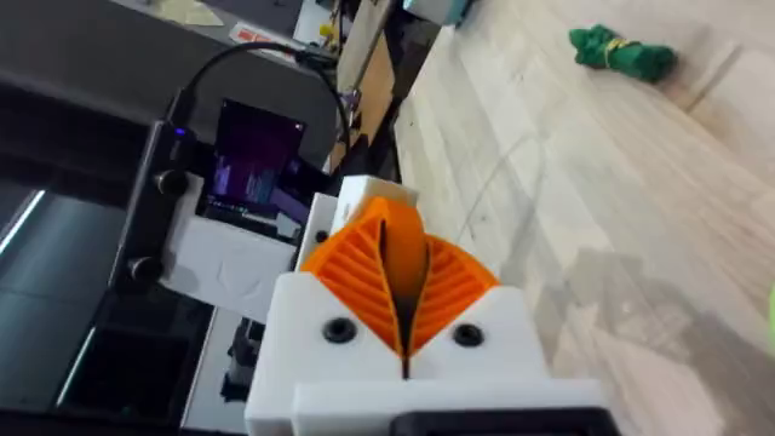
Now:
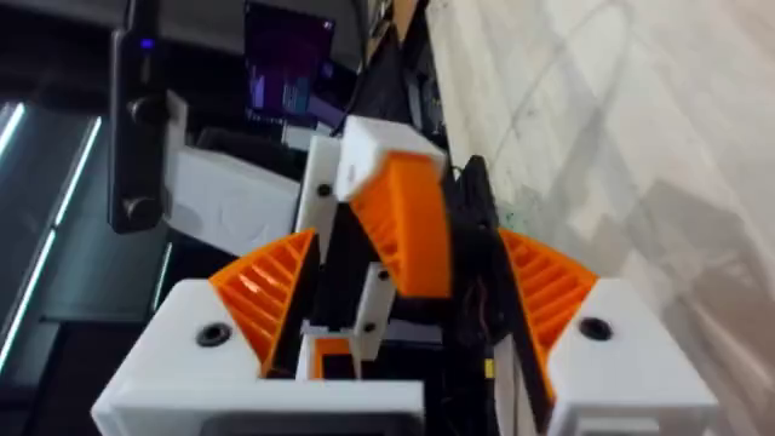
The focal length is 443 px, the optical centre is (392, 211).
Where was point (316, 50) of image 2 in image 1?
[285, 148]
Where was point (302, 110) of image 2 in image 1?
[264, 200]
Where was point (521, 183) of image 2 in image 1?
hidden
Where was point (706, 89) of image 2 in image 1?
[608, 203]
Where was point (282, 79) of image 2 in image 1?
[249, 171]
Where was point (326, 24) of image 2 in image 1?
[297, 126]
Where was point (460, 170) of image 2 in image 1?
hidden
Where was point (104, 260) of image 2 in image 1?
[12, 344]
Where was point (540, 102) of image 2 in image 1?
[490, 207]
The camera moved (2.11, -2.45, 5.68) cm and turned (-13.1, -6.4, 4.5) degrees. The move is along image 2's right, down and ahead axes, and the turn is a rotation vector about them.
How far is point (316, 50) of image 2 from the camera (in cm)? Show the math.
Same point in image 1: (285, 148)
Lens distortion: small
Without the rotation = (285, 148) rotated by (13.1, 6.4, -4.5) degrees = (323, 49)
Parallax in x = 323 - 316 = 7 px, too small to triangulate
Estimated depth ≈ 189.4 cm
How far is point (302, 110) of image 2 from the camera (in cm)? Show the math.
Same point in image 1: (264, 200)
Lens distortion: small
Without the rotation = (264, 200) rotated by (13.1, 6.4, -4.5) degrees = (309, 106)
Parallax in x = 309 - 302 = 7 px, too small to triangulate
Estimated depth ≈ 215.1 cm
